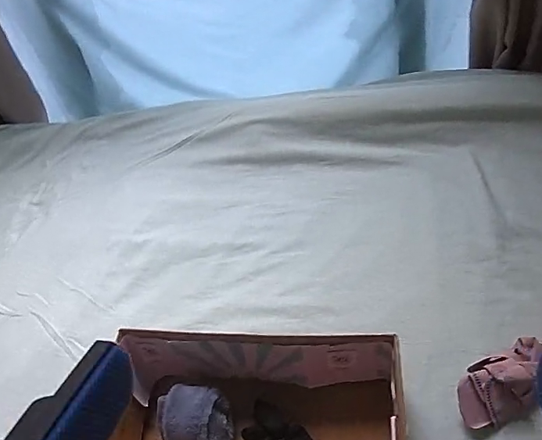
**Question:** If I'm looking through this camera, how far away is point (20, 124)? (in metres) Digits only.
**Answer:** 1.112

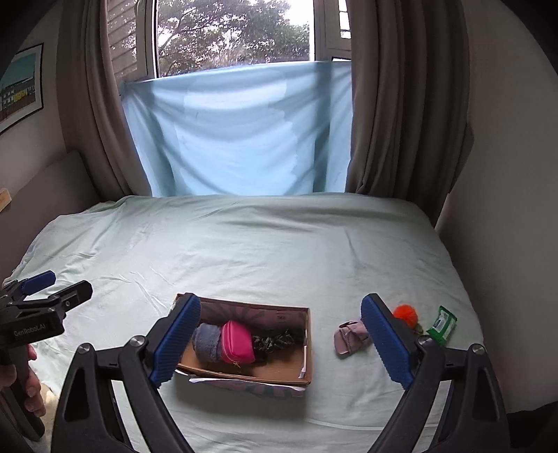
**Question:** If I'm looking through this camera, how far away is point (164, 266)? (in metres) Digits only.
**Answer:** 0.648

